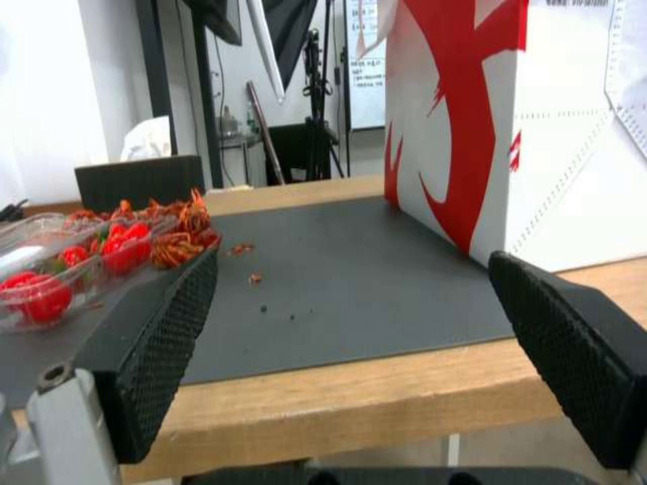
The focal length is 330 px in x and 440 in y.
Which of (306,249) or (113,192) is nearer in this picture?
(306,249)

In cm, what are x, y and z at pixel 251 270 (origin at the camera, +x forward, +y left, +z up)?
(34.1, 7.7, -2.1)

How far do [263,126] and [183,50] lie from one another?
1.504 meters

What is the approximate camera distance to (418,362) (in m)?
0.190

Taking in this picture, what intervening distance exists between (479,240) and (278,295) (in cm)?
18.0

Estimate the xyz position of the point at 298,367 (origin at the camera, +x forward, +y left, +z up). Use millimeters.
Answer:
(199, 16, -56)

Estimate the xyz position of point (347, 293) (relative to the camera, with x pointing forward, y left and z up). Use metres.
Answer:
(0.274, -0.018, -0.031)

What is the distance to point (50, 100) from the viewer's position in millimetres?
697

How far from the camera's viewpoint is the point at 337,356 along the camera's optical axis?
20.3cm

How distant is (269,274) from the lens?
1.068ft

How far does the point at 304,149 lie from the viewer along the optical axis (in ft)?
9.020

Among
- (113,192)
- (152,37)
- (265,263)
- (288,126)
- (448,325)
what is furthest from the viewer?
(288,126)

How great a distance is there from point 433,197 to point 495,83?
12.7cm

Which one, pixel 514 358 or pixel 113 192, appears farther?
pixel 113 192

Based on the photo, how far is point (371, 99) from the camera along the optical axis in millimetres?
2593

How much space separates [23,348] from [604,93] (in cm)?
46.3

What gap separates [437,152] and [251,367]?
0.829 feet

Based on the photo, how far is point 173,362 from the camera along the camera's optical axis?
0.090m

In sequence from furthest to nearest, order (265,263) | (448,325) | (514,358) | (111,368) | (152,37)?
1. (152,37)
2. (265,263)
3. (448,325)
4. (514,358)
5. (111,368)

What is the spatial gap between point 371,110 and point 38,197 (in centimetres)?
225.2

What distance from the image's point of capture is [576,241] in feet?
0.861

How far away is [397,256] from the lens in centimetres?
33.1

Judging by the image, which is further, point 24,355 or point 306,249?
point 306,249
